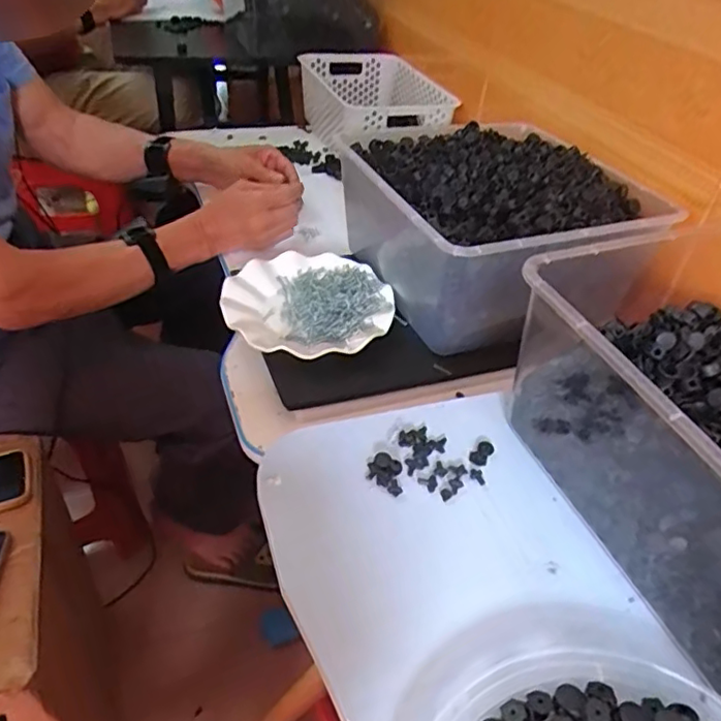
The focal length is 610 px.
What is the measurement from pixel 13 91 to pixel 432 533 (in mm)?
773

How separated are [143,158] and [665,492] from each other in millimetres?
877

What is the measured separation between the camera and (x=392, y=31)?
3.989 ft

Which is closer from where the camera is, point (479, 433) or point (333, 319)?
point (479, 433)

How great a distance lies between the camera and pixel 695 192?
62.3cm

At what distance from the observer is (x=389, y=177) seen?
71.4cm

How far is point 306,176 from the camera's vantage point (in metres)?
1.007

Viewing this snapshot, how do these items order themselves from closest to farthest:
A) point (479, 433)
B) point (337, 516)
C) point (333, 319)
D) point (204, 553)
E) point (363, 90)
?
point (337, 516) < point (479, 433) < point (333, 319) < point (204, 553) < point (363, 90)

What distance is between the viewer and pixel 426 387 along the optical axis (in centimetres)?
60.8

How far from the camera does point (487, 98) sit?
954 millimetres

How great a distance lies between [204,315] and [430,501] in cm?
87.5

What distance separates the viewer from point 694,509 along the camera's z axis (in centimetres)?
40.5

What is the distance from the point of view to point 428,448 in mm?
467

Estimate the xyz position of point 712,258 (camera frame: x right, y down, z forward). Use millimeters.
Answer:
(352, -102, 607)

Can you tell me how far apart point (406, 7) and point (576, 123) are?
546mm

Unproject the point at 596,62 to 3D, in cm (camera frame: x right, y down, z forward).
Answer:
(28.4, -35.8, 73.0)

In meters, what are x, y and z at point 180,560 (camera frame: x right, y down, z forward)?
(-0.328, 0.364, 1.105)

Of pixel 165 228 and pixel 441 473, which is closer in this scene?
pixel 441 473

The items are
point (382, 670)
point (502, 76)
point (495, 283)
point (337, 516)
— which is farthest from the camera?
point (502, 76)

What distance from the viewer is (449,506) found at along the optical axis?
0.434 meters

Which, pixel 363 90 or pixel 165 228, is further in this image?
pixel 363 90

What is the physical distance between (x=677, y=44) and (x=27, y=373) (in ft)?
2.687
